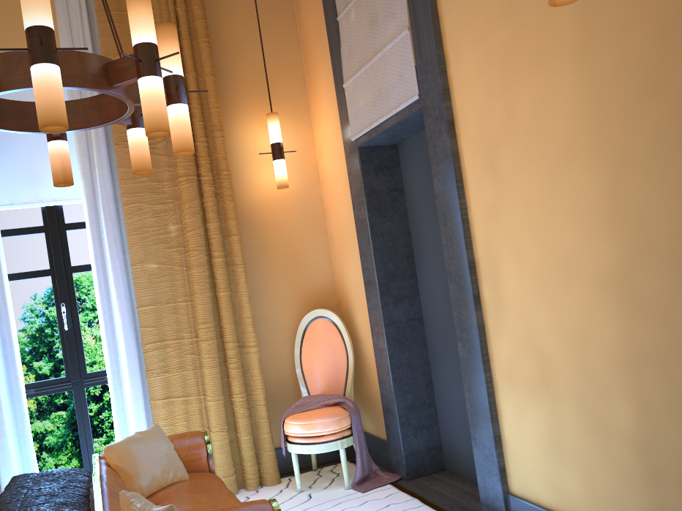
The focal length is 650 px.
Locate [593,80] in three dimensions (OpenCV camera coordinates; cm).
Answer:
(90, -62, 235)

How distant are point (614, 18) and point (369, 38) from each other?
5.96 feet

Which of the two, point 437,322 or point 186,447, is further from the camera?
point 437,322

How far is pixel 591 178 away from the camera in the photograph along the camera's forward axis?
7.90ft

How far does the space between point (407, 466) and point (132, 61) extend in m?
2.96

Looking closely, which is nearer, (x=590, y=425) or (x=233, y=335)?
(x=590, y=425)

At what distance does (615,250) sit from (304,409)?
97.5 inches

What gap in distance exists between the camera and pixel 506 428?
309 centimetres

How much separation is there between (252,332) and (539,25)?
8.92 ft

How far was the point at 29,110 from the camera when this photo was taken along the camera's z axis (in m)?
2.72

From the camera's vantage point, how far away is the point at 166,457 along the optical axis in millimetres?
3339

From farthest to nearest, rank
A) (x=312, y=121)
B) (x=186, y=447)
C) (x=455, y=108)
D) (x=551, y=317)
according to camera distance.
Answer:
(x=312, y=121), (x=186, y=447), (x=455, y=108), (x=551, y=317)

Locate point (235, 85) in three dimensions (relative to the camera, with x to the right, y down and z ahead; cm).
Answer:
(-76, -124, 475)

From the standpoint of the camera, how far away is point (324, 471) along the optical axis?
4.52 m

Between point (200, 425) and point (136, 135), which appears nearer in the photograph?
point (136, 135)

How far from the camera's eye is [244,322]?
14.6 ft

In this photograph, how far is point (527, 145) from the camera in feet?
8.90

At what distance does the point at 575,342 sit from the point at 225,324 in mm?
2470

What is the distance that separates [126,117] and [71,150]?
204 cm

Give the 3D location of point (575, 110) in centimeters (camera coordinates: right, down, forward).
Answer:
(87, -54, 244)

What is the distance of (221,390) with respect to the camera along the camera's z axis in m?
4.30

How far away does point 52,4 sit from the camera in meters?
4.33

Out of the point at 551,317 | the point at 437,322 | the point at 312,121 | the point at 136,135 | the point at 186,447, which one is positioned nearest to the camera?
the point at 551,317
